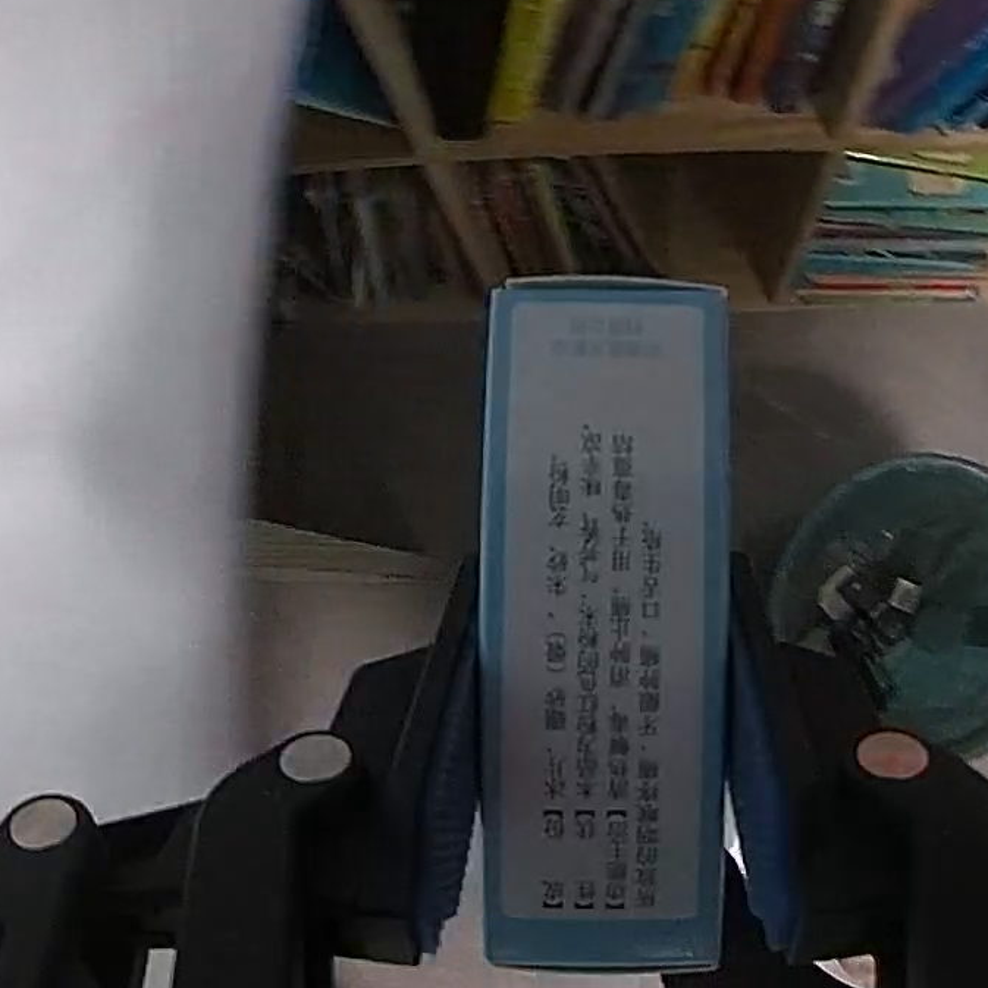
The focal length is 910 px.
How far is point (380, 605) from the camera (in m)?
0.880
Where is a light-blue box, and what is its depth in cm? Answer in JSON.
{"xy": [604, 498], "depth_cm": 9.6}
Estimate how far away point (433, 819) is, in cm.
7.4
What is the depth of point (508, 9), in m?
0.486
